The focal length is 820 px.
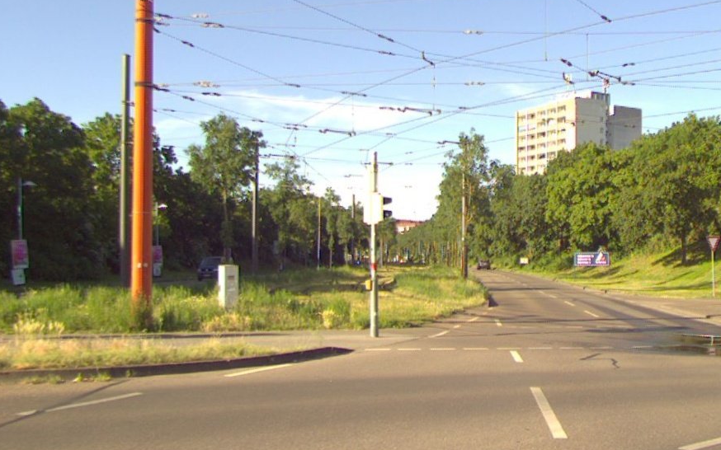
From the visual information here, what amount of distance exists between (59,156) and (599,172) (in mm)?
42098

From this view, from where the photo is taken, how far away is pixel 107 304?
73.5ft

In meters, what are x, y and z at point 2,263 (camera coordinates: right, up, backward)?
(-22.19, -2.38, -53.38)

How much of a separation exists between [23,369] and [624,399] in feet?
23.2

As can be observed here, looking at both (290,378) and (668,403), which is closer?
(668,403)

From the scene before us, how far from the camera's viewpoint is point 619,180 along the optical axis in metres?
68.0

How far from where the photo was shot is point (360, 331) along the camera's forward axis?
17869mm

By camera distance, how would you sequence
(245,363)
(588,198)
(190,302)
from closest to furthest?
(245,363) → (190,302) → (588,198)

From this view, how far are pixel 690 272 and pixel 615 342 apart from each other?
40380 millimetres

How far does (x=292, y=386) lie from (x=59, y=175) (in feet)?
160

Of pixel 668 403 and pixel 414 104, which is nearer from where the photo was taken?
pixel 668 403

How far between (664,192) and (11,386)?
4947 cm

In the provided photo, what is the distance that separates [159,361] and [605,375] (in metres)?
5.87

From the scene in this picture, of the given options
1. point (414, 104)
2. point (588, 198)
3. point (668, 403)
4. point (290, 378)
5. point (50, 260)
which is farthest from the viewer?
point (588, 198)

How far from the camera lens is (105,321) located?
18654 mm

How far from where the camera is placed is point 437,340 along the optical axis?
52.0 ft

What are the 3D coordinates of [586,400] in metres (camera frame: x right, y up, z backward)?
(2.47, -1.83, -8.65)

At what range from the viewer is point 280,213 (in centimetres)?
5403

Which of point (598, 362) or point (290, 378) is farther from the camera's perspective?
point (598, 362)

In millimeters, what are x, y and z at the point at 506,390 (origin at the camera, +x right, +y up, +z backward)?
(1706, -1847, -9300)

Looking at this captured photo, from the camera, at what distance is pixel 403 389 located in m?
9.35

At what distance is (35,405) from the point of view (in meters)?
8.20

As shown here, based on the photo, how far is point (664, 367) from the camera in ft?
37.9
